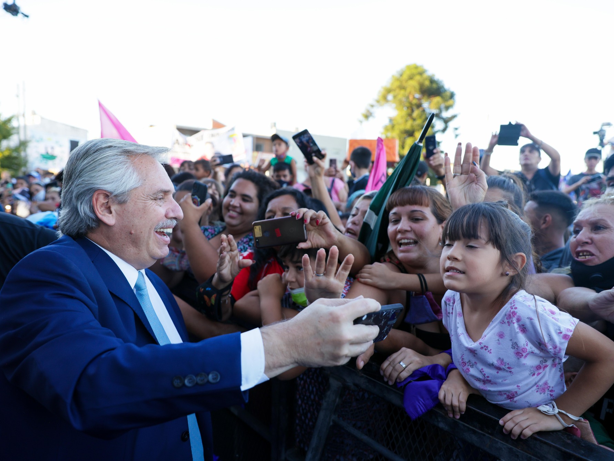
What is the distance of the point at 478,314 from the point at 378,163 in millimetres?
3484

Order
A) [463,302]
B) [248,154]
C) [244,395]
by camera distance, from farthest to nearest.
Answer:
1. [248,154]
2. [463,302]
3. [244,395]

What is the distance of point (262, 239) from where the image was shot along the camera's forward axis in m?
2.63

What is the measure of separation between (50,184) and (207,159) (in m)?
4.81

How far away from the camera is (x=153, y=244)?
5.89 ft

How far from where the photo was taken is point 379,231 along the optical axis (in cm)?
296

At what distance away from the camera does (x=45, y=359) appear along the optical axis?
1.15 m

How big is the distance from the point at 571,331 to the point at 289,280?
1529mm

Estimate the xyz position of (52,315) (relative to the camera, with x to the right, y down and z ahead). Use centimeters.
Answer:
(-73, 24, 124)

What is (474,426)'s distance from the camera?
5.25 feet

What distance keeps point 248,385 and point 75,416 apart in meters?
0.44

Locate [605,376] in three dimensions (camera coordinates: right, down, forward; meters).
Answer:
(1.14, 0.56, 1.68)

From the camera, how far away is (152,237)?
178 cm

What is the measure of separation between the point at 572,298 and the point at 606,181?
1.82 m

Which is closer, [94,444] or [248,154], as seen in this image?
[94,444]

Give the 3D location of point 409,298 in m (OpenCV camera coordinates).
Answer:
(0.60, 0.40, 2.56)

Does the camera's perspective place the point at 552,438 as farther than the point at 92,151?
No

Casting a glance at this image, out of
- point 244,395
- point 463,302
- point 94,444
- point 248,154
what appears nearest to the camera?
point 244,395

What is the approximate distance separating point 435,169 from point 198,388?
11.6 ft

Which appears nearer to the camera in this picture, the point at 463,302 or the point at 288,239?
the point at 463,302

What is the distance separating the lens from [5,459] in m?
1.42

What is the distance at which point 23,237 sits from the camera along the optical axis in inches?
99.0

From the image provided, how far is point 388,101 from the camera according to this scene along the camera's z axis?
100 ft
